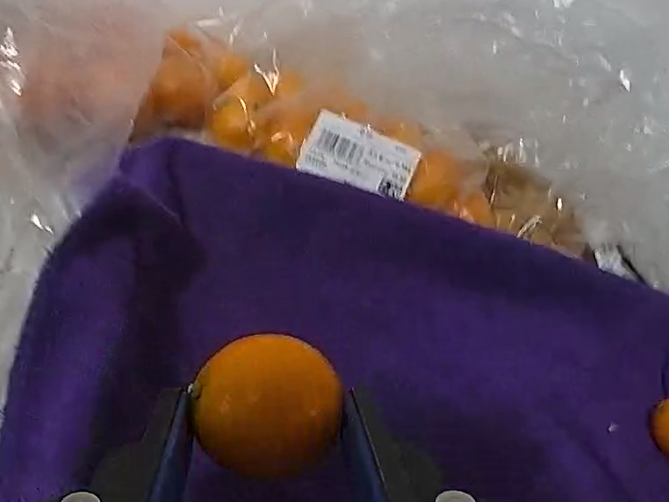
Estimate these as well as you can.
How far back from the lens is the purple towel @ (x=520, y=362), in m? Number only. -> 0.229
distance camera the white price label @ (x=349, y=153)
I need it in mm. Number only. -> 271
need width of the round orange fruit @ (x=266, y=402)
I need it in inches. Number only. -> 1.3
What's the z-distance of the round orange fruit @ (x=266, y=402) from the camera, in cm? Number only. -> 10.7
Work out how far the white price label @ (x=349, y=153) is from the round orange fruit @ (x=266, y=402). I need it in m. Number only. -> 0.190
